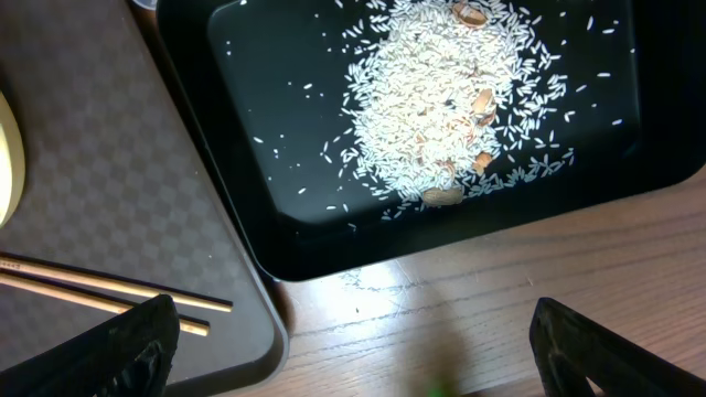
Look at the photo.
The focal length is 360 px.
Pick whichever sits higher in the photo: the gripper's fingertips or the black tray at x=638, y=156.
the black tray at x=638, y=156
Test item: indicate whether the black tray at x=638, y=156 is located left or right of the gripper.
right
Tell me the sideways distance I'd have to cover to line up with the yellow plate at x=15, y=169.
left 24.1 cm
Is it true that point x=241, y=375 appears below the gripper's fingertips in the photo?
yes
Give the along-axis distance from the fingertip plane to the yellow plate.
16.7 cm
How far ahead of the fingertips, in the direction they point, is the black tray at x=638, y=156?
15.5 cm
